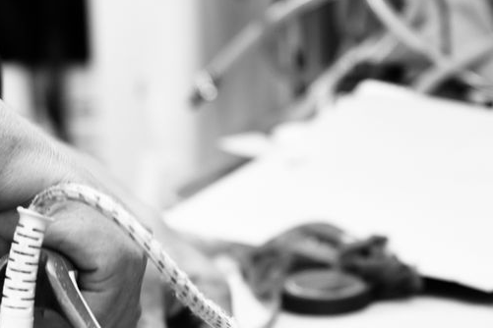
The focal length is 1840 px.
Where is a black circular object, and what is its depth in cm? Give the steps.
Position in the image: (325, 293)
Edges: (282, 292), (371, 293)
Size in pixels = √((371 − 282)² + (293 − 292)²) = 89 px
Real size ≈ 7.8 cm
Distance = focal length × real size ÷ size in pixels = 1840 × 7.8 ÷ 89 = 161.3 cm
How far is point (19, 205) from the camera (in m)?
1.175
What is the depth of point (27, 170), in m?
1.161
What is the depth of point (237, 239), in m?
1.753
